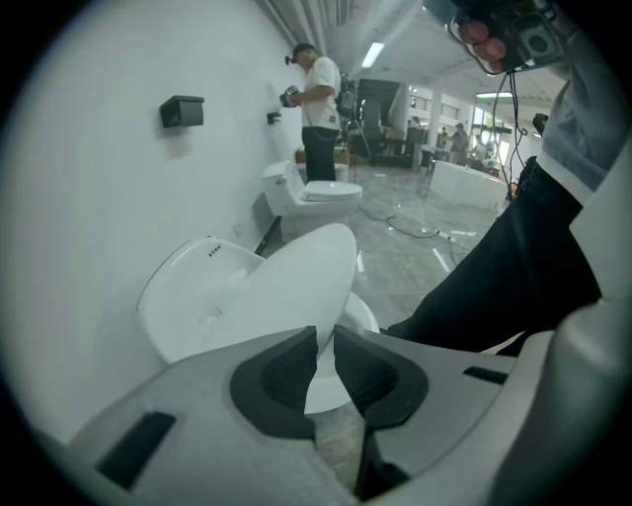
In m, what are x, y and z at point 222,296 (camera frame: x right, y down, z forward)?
(-0.299, 0.130, 0.397)

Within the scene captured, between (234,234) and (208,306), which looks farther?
(234,234)

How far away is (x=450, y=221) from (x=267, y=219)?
2.145 m

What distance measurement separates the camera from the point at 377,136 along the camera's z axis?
3514 millimetres

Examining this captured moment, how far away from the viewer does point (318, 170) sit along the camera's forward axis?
1218 mm

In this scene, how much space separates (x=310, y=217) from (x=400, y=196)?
1767 millimetres

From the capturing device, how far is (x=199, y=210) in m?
0.602

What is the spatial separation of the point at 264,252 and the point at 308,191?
0.640 meters

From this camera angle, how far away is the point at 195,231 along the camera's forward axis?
1.914 feet

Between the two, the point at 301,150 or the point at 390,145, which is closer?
the point at 301,150

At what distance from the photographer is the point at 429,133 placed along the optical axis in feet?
10.581

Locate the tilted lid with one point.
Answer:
(287, 282)

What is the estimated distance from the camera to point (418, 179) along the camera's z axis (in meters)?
3.012

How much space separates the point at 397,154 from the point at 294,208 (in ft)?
14.647

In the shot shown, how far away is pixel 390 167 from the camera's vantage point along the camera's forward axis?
3851 millimetres

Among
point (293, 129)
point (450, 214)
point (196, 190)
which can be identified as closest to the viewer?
point (196, 190)

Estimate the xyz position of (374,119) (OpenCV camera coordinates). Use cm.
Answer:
(152.1, -387.1, 329.1)

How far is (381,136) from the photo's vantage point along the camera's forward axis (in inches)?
138.71
